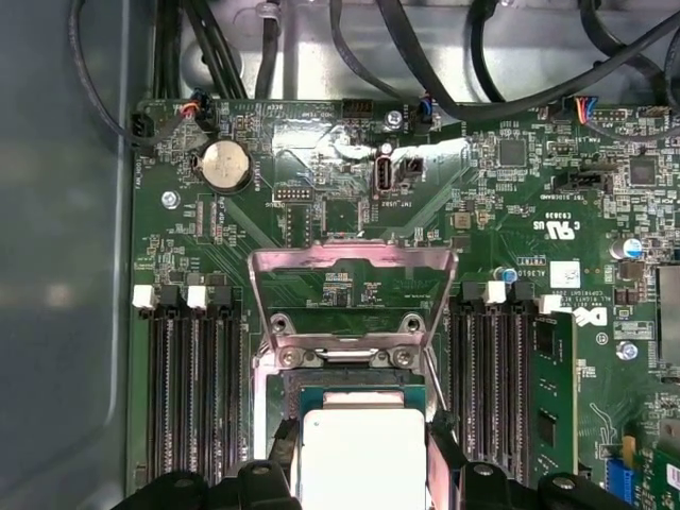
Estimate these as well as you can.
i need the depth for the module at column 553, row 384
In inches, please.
roughly 6in
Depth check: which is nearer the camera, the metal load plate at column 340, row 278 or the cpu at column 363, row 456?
the cpu
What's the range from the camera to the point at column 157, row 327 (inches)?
roughly 7in
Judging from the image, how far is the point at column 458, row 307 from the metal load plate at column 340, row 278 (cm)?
roughly 5cm
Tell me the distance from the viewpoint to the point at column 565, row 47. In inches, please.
roughly 8in
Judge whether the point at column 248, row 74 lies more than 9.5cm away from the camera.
yes
